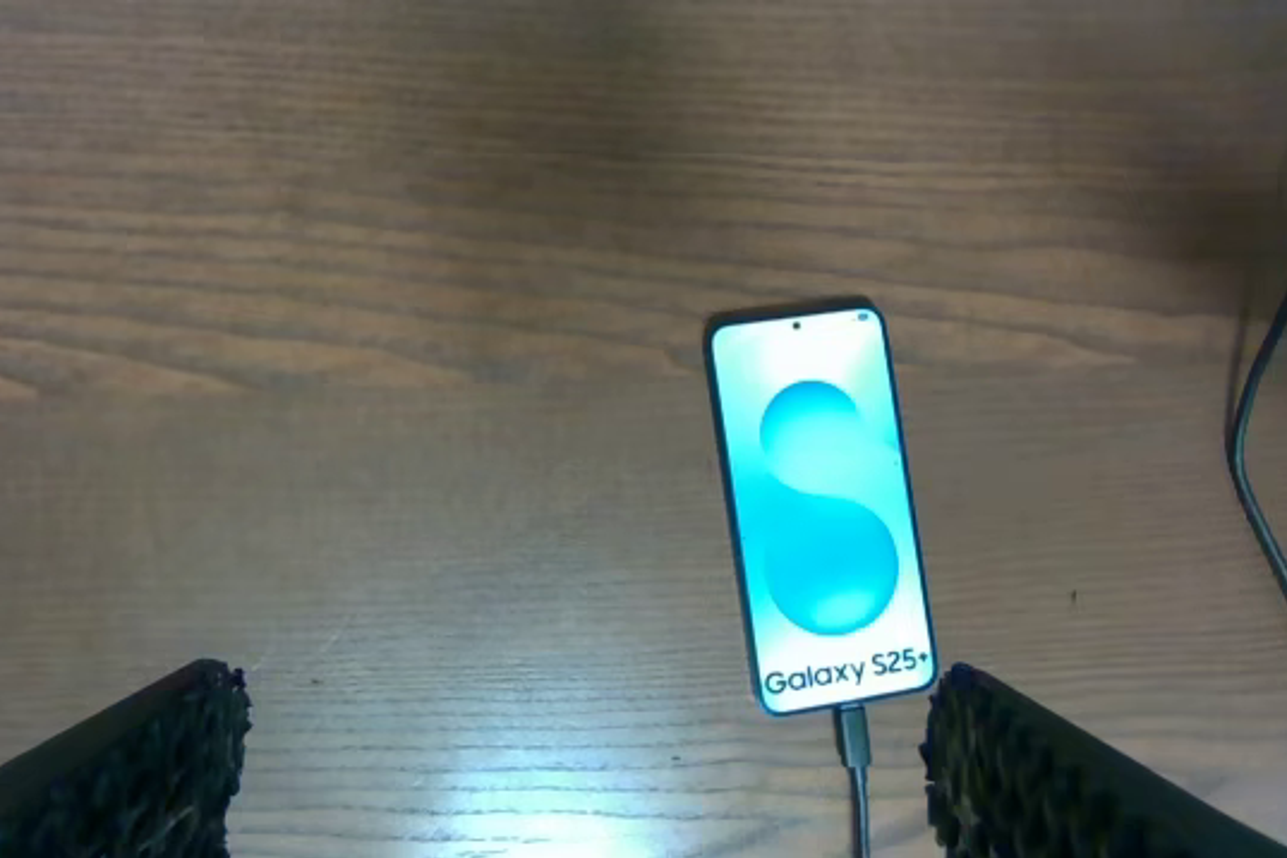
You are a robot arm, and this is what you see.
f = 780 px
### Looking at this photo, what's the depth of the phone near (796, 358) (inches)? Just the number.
12.3

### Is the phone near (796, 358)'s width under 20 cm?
Yes.

